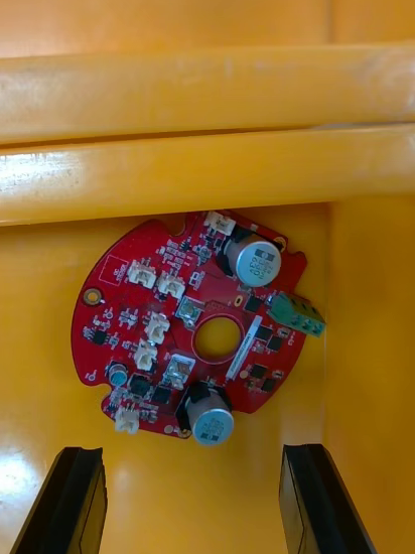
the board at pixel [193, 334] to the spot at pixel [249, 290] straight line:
3 centimeters
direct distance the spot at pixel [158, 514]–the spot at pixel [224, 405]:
7 centimeters
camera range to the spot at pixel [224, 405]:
15 centimeters
